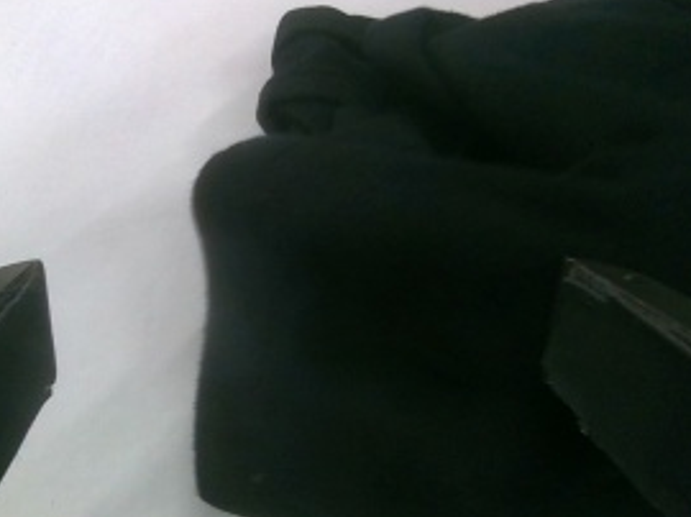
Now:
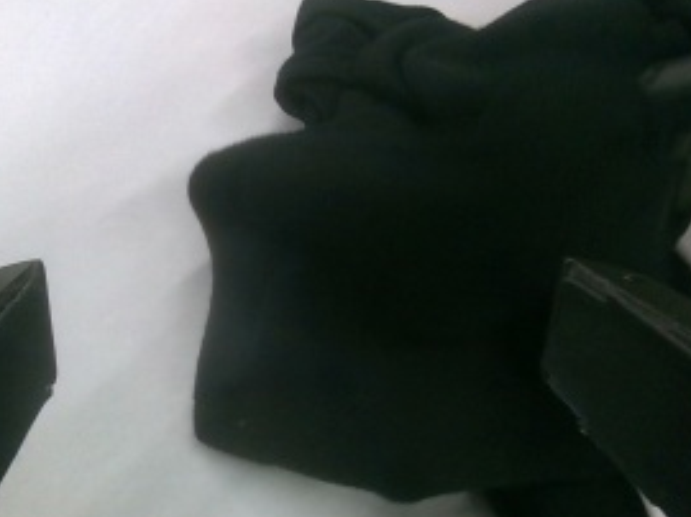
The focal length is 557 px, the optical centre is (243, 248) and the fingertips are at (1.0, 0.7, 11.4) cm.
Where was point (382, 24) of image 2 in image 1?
[367, 39]
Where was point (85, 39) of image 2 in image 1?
[54, 68]
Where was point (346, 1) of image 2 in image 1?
[327, 18]
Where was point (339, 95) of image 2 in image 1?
[331, 111]
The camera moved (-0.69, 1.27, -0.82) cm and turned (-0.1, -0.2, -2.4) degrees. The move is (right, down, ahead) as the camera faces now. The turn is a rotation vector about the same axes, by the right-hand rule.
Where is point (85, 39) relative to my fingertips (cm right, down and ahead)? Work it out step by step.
In image 1: (54, 68)
Lens distortion: small
With the camera's turn undone = (54, 68) rotated by (0.1, 0.2, 2.4) degrees = (64, 59)
Parallax in x = 64 - 85 = -21 px
Pixels from centre = 64 - 243 = -179 px
Depth = (focal length × move right - pixels from centre × move ahead) / parallax = (557 × (-0.69) - (-179) × (-0.82)) / (-21) = (-384.33 - 146.78) / (-21) = -531.11 / (-21) = 25.3 cm
Right of the camera = (x - centre x) × depth / focal length = (85 - 243) × 25.3 / 557 = -7.2 cm
Down from the camera = (y - centre y) × depth / focal length = (39 - 248) × 25.3 / 557 = -9.5 cm
Offset = (right, down, depth) - fingertips = (-7.2, -9.5, 25.3) - (1.0, 0.7, 11.4) = (-8.2, -10.2, 13.9) cm
Would closing now pinch that exact spot? no
